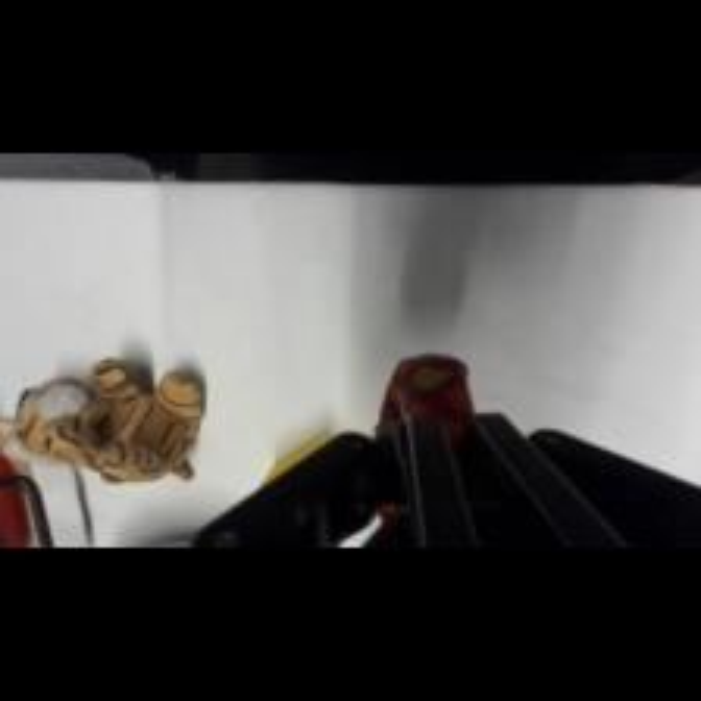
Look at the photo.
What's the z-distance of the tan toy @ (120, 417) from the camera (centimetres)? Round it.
28 centimetres
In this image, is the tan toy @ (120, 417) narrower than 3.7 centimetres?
Nope
